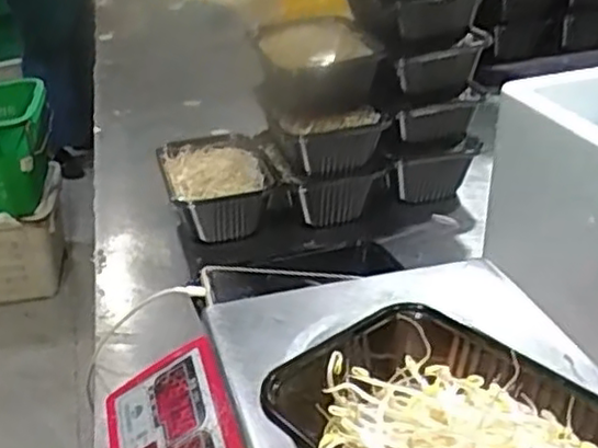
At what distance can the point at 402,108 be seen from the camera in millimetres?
869

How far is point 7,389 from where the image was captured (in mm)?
1859

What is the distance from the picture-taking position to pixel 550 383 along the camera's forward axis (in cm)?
36.9

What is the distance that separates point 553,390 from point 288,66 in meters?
0.579

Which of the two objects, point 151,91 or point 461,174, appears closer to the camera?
point 461,174

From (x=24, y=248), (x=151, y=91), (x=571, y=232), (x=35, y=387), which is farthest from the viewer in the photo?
(x=24, y=248)

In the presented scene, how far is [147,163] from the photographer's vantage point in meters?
1.050

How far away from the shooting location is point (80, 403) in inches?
68.58

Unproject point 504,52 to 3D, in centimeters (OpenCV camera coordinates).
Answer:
(34.9, -29.8, 136.7)

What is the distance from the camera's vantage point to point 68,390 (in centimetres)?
182.6

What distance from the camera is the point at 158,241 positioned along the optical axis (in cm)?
85.4

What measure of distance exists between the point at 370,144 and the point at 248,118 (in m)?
0.273

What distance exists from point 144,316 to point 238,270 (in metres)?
0.109

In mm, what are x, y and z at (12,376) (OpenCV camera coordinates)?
(-774, 412, 1874)

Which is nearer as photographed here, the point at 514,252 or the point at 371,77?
the point at 514,252

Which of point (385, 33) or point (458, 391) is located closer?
point (458, 391)

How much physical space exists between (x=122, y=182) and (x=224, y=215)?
237 mm

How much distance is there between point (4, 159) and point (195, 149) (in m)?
1.287

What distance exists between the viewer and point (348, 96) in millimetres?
878

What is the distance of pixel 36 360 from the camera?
192.1 cm

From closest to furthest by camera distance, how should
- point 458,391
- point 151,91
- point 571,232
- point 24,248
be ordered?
point 458,391 → point 571,232 → point 151,91 → point 24,248

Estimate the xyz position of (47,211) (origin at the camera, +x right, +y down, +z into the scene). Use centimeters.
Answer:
(-75.9, -3.8, 213.0)
